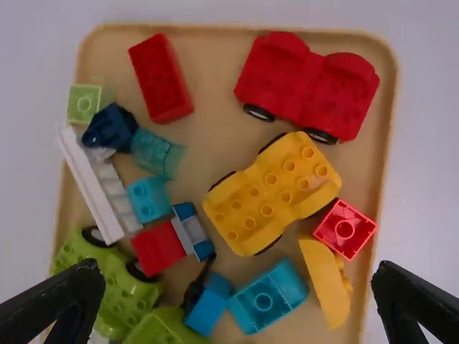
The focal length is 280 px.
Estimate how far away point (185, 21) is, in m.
0.24
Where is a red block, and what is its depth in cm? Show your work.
Location: (155, 62)
Opposite edges: (147, 39), (174, 119)
Span in pixels = sqrt((174 - 147)^2 + (119 - 39)^2) = 84 px
True span: about 6.8 cm
Depth = focal length * true span / span in pixels = 280 * 6.8 / 84 = 22.7 cm
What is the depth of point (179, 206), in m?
0.23
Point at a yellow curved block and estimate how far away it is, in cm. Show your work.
Location: (332, 287)
Opposite edges: (316, 240), (344, 321)
Span in pixels = sqrt((344 - 316)^2 + (321 - 240)^2) = 86 px
True span: about 5.7 cm
Depth = focal length * true span / span in pixels = 280 * 5.7 / 86 = 18.6 cm
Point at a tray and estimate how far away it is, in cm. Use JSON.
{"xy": [212, 53], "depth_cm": 23.6}
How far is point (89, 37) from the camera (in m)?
0.25
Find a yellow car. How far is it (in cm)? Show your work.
Location: (290, 182)
Opposite edges: (219, 233), (323, 154)
Span in pixels = sqrt((323 - 219)^2 + (233 - 154)^2) = 131 px
True span: about 9.5 cm
Depth = focal length * true span / span in pixels = 280 * 9.5 / 131 = 20.3 cm
